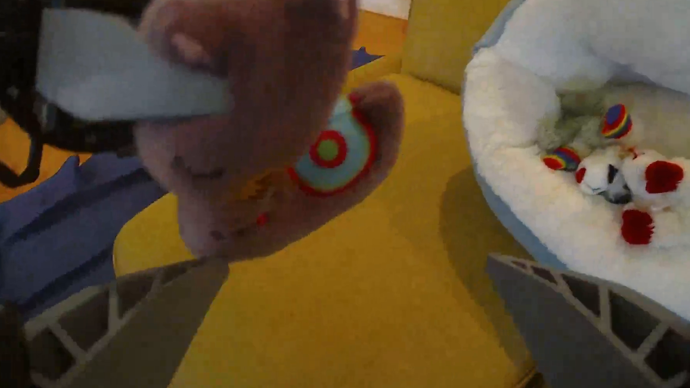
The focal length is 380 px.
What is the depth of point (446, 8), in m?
0.80
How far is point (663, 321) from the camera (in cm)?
6.0
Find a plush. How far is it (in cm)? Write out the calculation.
Location: (259, 176)
Opposite edges: (139, 153), (345, 75)
Span in pixels = sqrt((345 - 139)^2 + (153 - 75)^2) = 220 px
Physical span: about 4.7 cm
Distance from the camera = focal length * physical span / span in pixels = 380 * 4.7 / 220 = 8.1 cm
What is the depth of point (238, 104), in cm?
6.5
